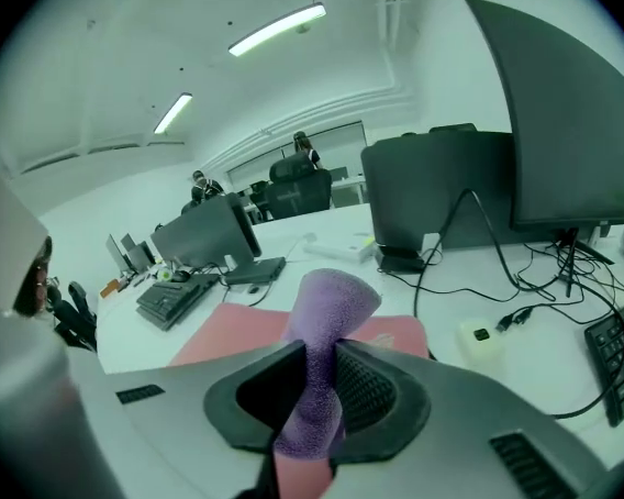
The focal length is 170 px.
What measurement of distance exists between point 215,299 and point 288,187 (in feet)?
3.027

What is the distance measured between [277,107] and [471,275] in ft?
12.465

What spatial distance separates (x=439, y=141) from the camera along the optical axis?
21.3cm

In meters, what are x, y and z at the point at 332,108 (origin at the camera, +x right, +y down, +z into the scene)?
(0.302, -2.325, 2.264)

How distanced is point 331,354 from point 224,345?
271 millimetres

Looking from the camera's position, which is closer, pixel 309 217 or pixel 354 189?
pixel 309 217

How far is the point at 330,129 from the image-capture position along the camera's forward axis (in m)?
2.857

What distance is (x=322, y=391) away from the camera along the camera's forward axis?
93 mm

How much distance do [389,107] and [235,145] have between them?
118.35 inches

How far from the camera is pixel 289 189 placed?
1.139 m

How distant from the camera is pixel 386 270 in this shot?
0.989 feet

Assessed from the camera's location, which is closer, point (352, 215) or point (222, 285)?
point (222, 285)

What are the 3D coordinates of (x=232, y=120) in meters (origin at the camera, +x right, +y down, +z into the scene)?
(-1.783, -2.855, 2.995)

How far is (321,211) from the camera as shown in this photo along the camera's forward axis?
1033 millimetres

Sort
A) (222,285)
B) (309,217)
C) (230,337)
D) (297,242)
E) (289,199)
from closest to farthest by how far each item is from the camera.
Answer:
(230,337) < (222,285) < (297,242) < (309,217) < (289,199)

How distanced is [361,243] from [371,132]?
10.423ft

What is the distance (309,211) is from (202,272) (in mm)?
747

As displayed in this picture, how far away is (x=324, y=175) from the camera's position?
1007 millimetres

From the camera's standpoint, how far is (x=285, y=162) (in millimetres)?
1080

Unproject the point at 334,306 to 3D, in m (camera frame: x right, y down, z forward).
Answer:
(0.014, 0.036, 0.101)

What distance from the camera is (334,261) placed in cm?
43.8

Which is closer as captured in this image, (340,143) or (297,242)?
(297,242)

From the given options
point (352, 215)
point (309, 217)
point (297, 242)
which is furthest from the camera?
point (309, 217)
